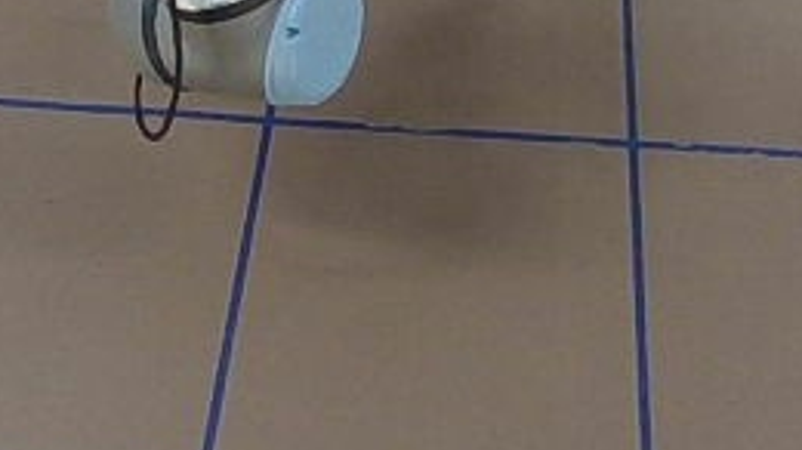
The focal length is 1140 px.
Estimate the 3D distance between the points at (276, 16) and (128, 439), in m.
0.444
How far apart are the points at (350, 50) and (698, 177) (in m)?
0.478
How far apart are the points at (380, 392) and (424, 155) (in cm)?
27.8
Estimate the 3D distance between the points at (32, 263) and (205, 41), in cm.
41.9
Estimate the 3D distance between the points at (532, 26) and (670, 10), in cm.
16.8
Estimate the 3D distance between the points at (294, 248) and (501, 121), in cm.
27.1
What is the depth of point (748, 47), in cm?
131.4
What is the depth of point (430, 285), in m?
1.137
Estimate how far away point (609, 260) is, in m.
1.149
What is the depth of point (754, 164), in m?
1.219
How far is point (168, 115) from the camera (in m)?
1.257
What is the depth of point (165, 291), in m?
1.131
